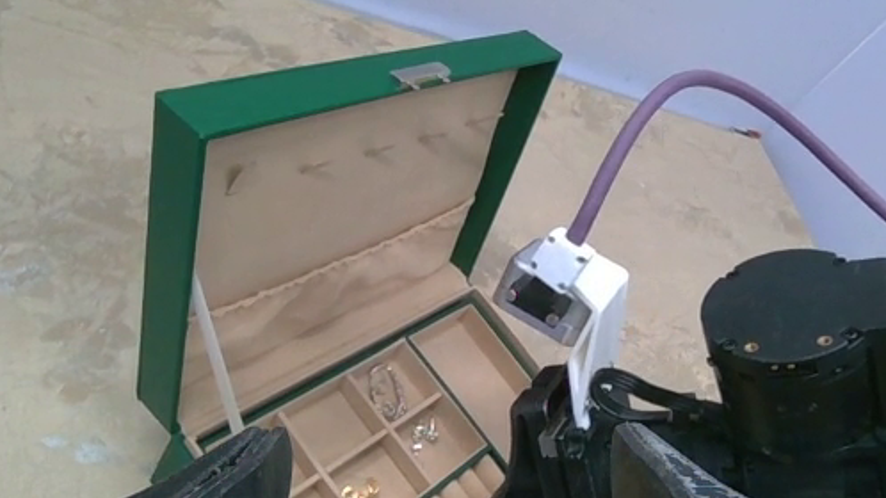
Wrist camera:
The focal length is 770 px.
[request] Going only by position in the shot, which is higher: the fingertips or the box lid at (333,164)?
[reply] the box lid at (333,164)
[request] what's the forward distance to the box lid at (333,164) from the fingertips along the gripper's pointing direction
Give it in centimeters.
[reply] 21 centimeters
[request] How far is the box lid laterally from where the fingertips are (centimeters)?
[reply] left by 6 centimeters
